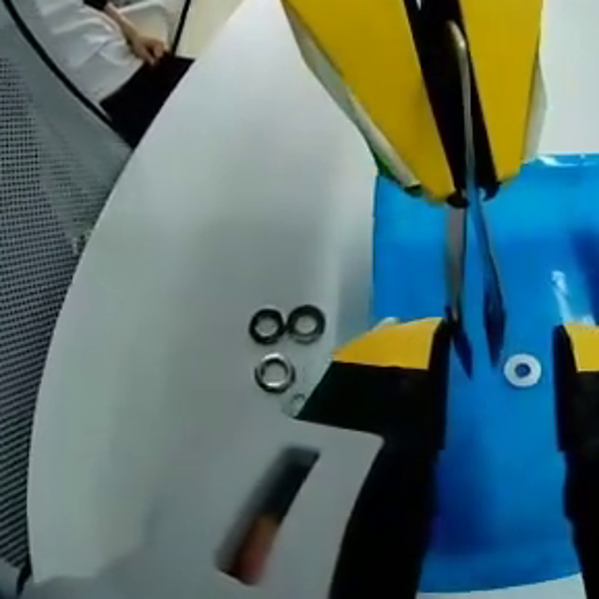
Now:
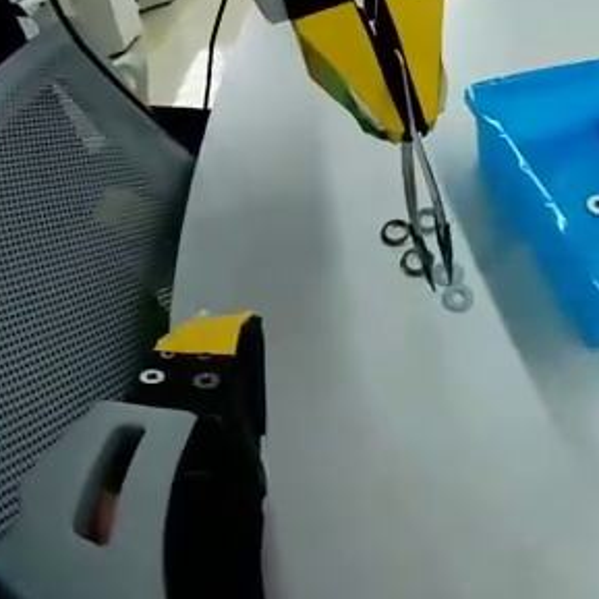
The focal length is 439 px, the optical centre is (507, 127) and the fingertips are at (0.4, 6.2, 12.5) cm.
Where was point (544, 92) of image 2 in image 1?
[532, 186]
